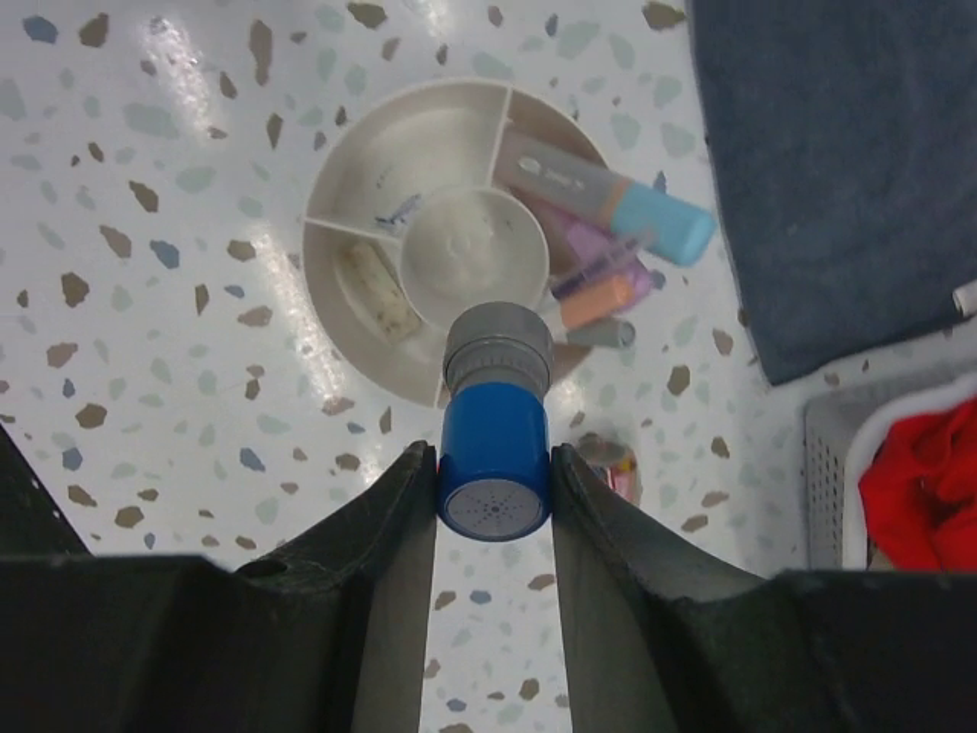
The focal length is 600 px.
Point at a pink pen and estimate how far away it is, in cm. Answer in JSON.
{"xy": [588, 252], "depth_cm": 26.6}
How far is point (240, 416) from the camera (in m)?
0.37
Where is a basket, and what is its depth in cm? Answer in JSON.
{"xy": [832, 435], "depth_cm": 36.7}
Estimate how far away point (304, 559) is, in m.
0.07
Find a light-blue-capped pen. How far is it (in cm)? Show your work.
Pixel: (603, 187)
Edge pixels: (590, 224), (614, 171)
Size in the image = sqrt((614 - 590)**2 + (224 - 171)**2) = 58 px
Real size ~ 2.4 cm
Distance from the camera = focal length * real size / size in the image = 600 * 2.4 / 58 = 24.8 cm
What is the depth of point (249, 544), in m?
0.40
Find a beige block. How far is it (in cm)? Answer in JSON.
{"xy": [370, 292], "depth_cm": 31.5}
